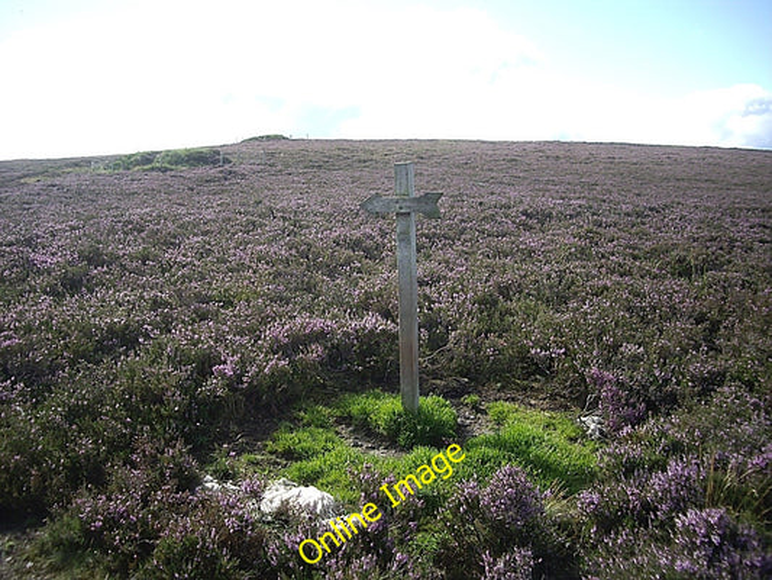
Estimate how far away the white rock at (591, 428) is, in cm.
527.0
